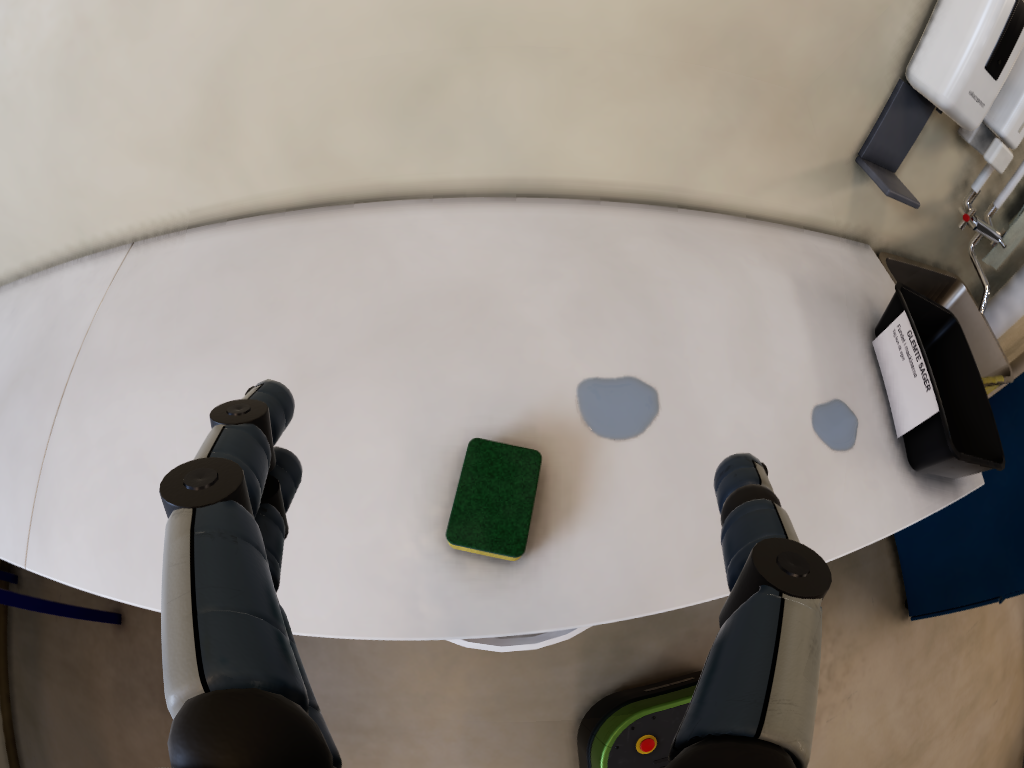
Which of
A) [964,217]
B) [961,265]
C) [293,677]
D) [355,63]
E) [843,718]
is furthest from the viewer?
[843,718]

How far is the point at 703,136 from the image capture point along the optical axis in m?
0.507

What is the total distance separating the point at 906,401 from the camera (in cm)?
42.4

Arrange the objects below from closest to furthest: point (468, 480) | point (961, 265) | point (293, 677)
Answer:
point (293, 677) → point (468, 480) → point (961, 265)

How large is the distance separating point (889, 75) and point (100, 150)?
1.203 metres

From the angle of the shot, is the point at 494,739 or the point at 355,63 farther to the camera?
the point at 494,739

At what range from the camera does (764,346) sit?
49.2 cm

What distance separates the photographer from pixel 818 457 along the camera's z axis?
16.43 inches

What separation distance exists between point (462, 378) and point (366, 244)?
0.244 m

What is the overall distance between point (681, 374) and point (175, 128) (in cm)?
73.7

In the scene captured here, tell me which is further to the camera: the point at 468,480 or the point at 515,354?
the point at 515,354

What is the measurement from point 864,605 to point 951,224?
1.263 metres

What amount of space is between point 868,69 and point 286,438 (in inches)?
36.13

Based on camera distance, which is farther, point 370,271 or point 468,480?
point 370,271

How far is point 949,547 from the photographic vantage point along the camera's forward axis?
0.845 metres

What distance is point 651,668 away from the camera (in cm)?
95.0

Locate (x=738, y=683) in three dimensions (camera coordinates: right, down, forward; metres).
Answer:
(0.034, 0.044, 0.047)

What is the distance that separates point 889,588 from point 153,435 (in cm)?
207.8

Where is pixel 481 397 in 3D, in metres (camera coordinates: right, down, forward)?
(-0.030, 0.013, 0.425)

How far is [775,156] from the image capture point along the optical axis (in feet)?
1.725

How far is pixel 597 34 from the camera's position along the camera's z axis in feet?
1.249

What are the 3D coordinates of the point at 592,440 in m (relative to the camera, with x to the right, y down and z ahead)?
(0.078, 0.055, 0.411)

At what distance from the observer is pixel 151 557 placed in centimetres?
30.2
